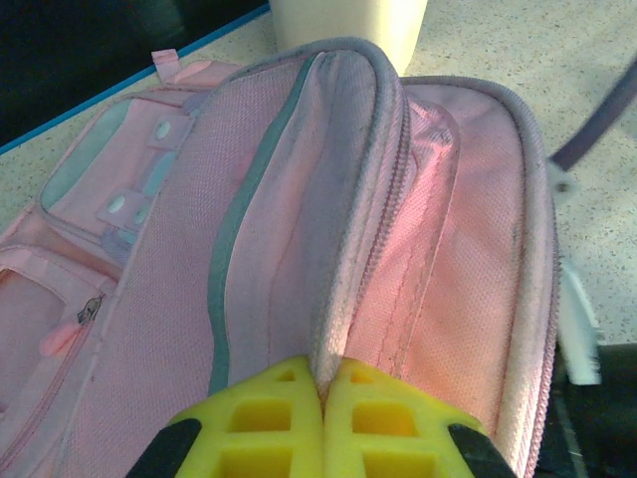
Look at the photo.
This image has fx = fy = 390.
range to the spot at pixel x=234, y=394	7 cm
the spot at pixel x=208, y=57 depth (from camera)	43 cm
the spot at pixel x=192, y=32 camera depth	45 cm
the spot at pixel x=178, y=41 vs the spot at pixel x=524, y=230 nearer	the spot at pixel x=524, y=230
